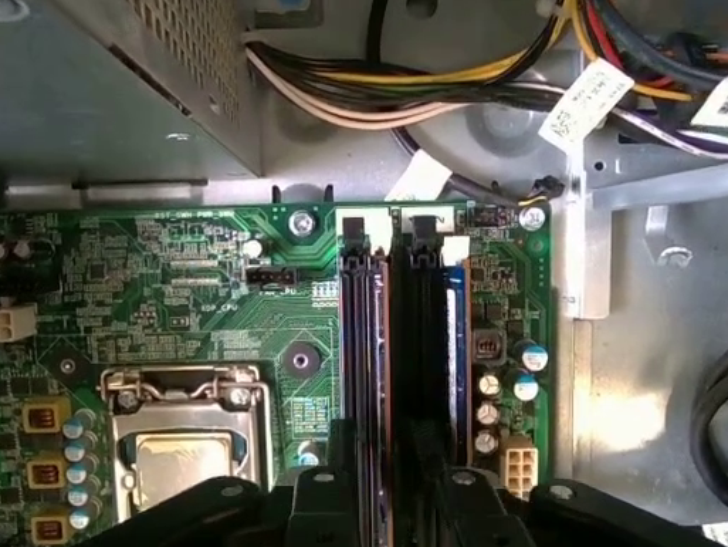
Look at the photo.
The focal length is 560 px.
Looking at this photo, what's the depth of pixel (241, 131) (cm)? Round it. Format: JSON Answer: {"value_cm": 15}
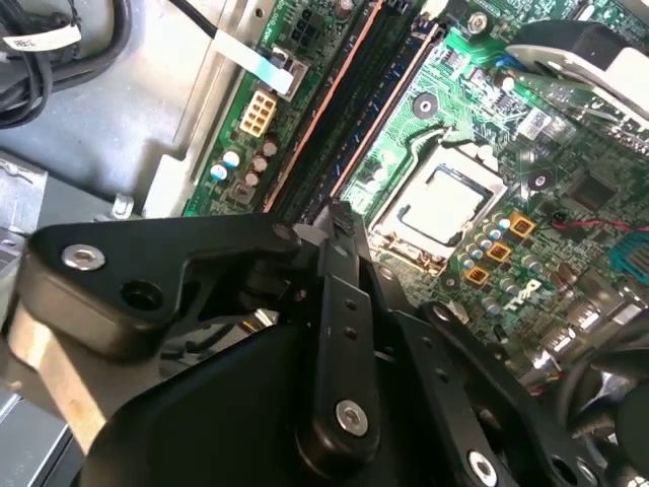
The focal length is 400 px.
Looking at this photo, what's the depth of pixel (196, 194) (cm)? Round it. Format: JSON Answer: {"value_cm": 21}
